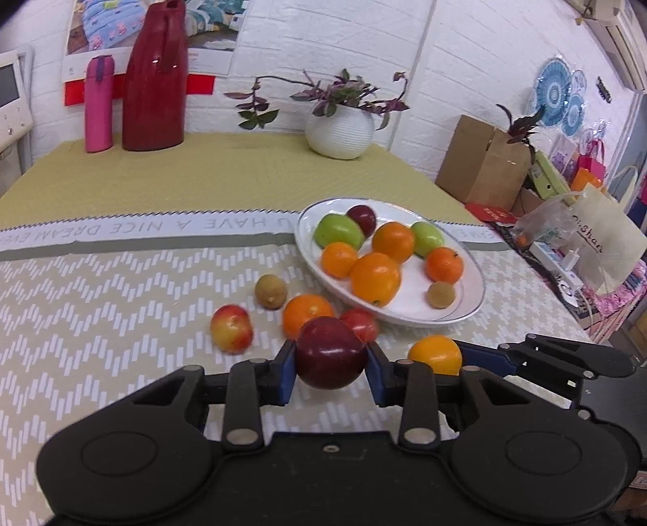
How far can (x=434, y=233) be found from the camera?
12.65 inches

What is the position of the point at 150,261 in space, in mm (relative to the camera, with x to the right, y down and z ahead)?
(-166, -14, 239)

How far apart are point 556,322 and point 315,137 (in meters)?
0.530

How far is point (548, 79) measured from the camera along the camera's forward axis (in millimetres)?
724

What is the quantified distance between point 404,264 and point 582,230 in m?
0.818

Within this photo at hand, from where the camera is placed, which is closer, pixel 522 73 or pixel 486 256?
pixel 486 256

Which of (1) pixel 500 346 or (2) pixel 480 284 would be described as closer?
(1) pixel 500 346

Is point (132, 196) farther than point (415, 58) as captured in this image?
No

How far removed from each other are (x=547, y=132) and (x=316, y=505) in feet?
4.608

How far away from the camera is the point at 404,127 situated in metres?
0.743

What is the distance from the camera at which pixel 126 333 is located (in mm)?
179

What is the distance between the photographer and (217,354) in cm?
19.2

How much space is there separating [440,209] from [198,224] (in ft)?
1.306

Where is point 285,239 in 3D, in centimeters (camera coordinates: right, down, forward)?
(-4.9, -4.0, 31.1)

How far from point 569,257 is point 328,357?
0.801 meters

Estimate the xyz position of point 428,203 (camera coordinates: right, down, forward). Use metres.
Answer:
(0.172, -0.130, 0.505)

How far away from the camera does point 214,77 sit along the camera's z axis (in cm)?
50.5

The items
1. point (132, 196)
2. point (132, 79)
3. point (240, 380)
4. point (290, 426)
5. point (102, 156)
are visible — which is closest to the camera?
point (240, 380)

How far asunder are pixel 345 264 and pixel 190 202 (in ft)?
0.709

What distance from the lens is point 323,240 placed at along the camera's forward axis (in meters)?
0.287

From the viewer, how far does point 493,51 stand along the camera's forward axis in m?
0.625

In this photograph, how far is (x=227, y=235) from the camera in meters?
0.295

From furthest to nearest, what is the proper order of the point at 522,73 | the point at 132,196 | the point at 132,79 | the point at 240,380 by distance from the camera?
the point at 522,73 → the point at 132,79 → the point at 132,196 → the point at 240,380
